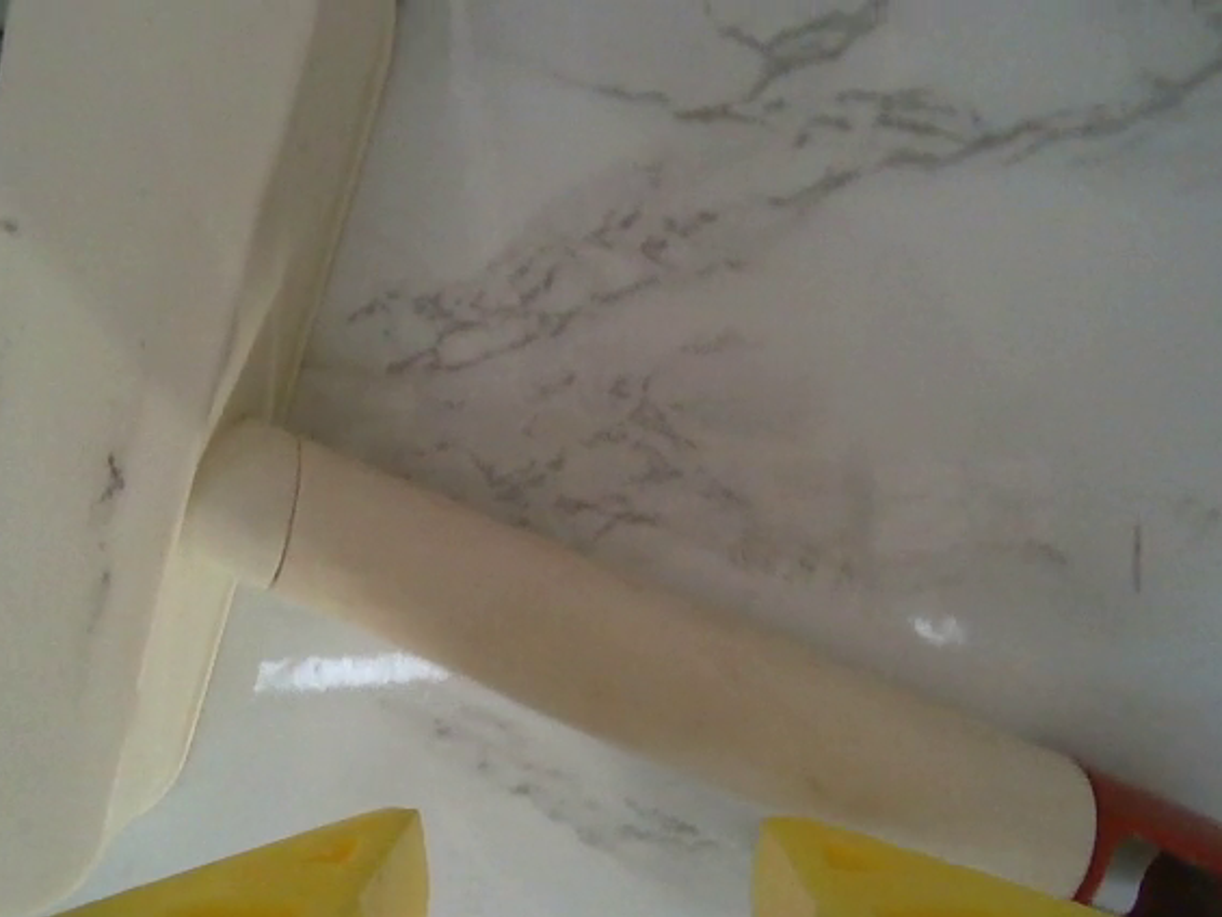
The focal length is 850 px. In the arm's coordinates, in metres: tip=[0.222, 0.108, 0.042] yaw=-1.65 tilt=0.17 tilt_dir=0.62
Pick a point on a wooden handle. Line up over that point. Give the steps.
Wooden handle: at (680, 682)
Spot straight below the gripper: (606, 771)
Offset right in the image ≈ 0.009 m
Offset up in the image ≈ 0.013 m
Image right, in the arm's axes = (cos(yaw), sin(yaw)) = (cos(-1.65), sin(-1.65)) = (-0.079, -0.997)
Image up, in the arm's axes = (-sin(yaw), cos(yaw)) = (0.997, -0.079)
Move = offset right × image right + offset up × image up = 0.009 × (-0.079, -0.997) + 0.013 × (0.997, -0.079) = (0.012, -0.010) m
Goal = tip + move = (0.222, 0.108) + (0.012, -0.010) = (0.234, 0.098) m
Distance to move = √(0.012² + (-0.010)²) = 0.016 m
Already lined up (within 0.02 m)? 0.016 < 0.02, so yes
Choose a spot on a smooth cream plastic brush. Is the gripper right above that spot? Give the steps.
Smooth cream plastic brush: at (169, 174)
Spot straight below the gripper: (606, 771)
Offset right in the image ≈ -0.045 m
Offset up in the image ≈ 0.071 m
Image right, in the arm's axes = (cos(yaw), sin(yaw)) = (cos(-1.65), sin(-1.65)) = (-0.079, -0.997)
Image up, in the arm's axes = (-sin(yaw), cos(yaw)) = (0.997, -0.079)
Move = offset right × image right + offset up × image up = -0.045 × (-0.079, -0.997) + 0.071 × (0.997, -0.079) = (0.074, 0.039) m
Goal = tip + move = (0.222, 0.108) + (0.074, 0.039) = (0.296, 0.147) m
Distance to move = √(0.074² + 0.039²) = 0.084 m
Lined up (within 0.02 m)? 0.084 ≥ 0.02, so no
